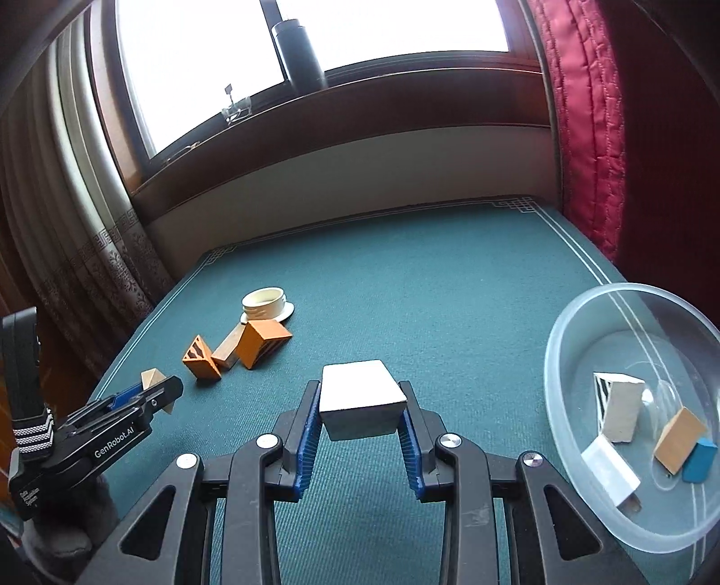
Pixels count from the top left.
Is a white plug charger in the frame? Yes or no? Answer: No.
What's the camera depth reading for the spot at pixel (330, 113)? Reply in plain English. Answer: Along the camera's viewing axis, the spot at pixel (330, 113) is 15.5 inches out.
